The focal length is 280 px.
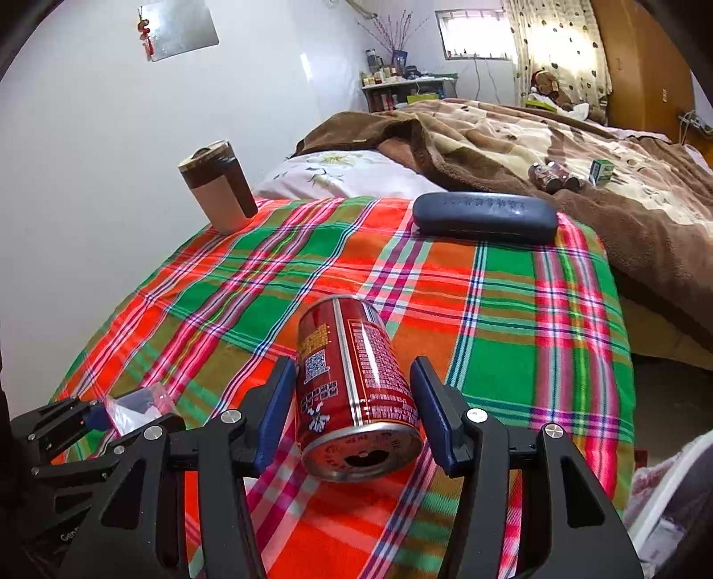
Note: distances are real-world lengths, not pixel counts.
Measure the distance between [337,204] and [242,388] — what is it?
26.3cm

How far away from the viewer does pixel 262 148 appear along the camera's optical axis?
4.236 ft

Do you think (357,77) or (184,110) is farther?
(357,77)

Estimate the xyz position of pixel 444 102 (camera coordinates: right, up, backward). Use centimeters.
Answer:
(54.6, 111.8, -123.1)

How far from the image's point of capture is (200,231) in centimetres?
43.0

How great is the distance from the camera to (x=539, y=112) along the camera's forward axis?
0.955m

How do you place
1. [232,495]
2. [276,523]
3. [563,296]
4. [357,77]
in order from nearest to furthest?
[232,495] → [276,523] → [563,296] → [357,77]

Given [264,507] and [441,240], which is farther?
[441,240]

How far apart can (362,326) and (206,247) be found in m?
0.343

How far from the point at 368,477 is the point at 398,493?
0.025m

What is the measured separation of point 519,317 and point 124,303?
19.38 inches

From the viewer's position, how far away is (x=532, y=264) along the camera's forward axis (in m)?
0.191

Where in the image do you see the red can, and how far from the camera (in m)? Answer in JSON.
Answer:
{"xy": [354, 388], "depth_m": 0.094}

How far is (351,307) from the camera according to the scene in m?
0.131

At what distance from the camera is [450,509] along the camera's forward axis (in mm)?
92

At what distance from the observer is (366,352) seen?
0.357 ft

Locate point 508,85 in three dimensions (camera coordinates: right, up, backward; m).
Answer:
(1.343, 1.782, -1.512)

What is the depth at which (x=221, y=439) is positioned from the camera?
0.212 feet
